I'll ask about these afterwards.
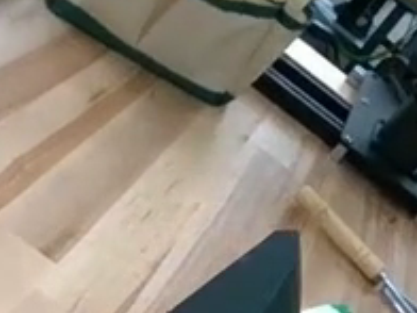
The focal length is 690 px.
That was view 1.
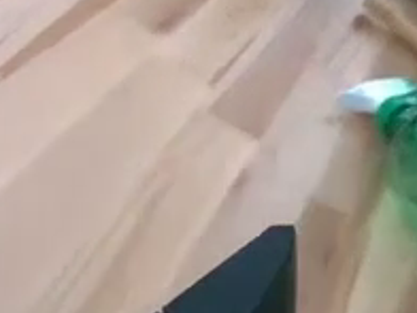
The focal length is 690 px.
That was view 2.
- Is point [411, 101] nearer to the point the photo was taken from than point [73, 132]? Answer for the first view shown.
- no
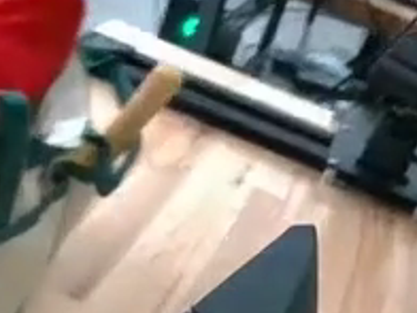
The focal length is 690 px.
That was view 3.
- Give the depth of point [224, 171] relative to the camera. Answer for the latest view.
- about 0.709m
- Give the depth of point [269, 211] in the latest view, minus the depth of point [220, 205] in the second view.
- 0.273m
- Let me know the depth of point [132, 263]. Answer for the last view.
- about 0.543m
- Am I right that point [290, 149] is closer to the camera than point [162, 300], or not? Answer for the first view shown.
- no
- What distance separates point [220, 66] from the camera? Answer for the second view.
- about 0.482m
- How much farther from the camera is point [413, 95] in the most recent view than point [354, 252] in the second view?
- 0.293m
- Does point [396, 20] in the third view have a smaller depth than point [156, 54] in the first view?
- no
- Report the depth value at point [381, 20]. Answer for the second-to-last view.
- about 0.626m
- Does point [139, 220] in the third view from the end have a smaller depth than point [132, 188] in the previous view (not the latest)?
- no
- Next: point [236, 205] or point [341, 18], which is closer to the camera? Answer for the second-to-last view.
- point [236, 205]
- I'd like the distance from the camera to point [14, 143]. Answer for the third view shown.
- about 0.354m
